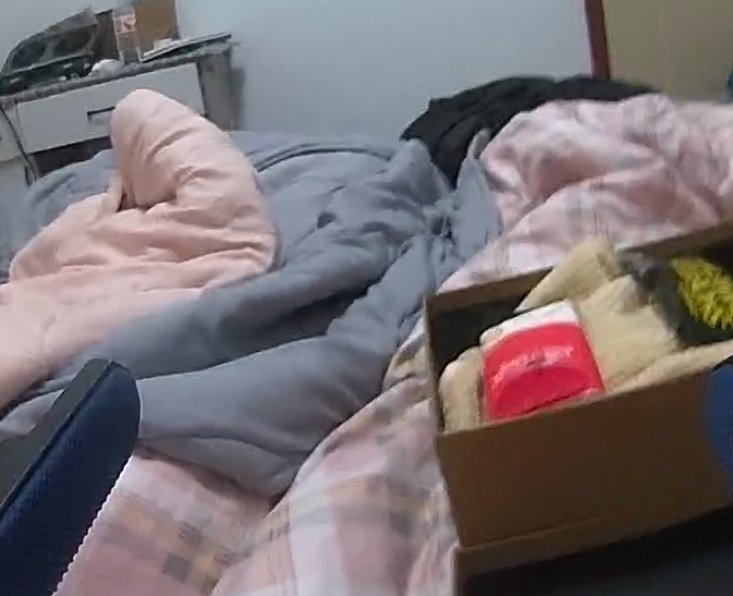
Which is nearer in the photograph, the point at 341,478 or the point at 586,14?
the point at 341,478

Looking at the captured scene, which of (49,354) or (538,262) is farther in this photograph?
(538,262)

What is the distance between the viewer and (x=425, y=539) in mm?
357

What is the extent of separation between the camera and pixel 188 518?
1.189ft

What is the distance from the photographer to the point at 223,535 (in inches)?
14.61

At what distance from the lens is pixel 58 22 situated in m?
1.97

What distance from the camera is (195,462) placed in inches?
15.02

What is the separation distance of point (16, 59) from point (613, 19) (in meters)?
2.05

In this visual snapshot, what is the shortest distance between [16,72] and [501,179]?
177.9cm

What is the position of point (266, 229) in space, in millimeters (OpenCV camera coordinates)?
(-88, -59, 584)

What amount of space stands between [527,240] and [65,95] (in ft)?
5.24

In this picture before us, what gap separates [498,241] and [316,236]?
16.6cm

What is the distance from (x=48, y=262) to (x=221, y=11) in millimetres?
1597

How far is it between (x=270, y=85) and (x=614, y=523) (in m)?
2.07

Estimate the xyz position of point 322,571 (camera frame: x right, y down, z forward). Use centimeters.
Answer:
(-2.2, 13.2, 30.4)

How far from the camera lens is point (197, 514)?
368 millimetres

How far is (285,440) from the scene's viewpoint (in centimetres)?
40.3

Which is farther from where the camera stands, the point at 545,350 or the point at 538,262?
the point at 538,262

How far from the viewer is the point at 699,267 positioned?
386 millimetres

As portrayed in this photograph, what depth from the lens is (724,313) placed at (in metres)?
0.34

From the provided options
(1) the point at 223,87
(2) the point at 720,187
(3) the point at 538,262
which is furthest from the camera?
(1) the point at 223,87

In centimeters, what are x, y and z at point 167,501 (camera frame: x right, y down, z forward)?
(-11.3, 11.9, 35.9)

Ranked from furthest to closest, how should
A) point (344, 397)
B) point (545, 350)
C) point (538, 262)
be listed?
point (538, 262)
point (344, 397)
point (545, 350)
